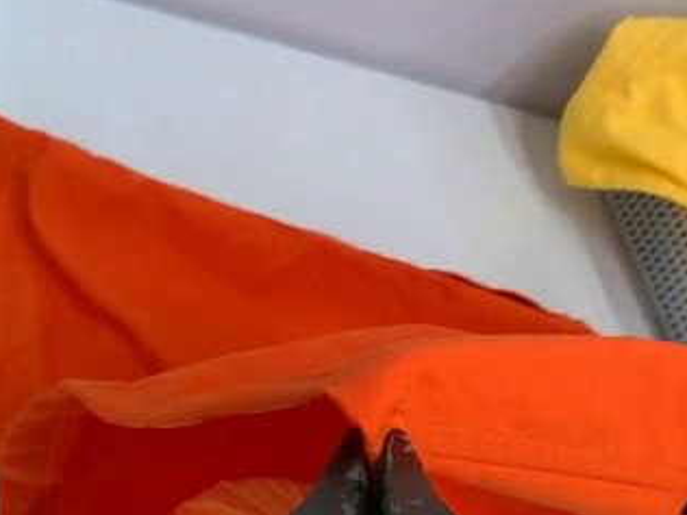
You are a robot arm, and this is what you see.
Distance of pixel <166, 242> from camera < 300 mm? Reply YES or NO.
NO

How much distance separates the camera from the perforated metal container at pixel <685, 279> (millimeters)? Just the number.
736

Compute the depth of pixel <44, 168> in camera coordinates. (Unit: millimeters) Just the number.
516

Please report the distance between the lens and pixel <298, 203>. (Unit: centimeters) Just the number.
63.1

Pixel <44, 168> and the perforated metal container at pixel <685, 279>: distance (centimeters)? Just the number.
53.9

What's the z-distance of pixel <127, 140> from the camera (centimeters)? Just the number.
58.4

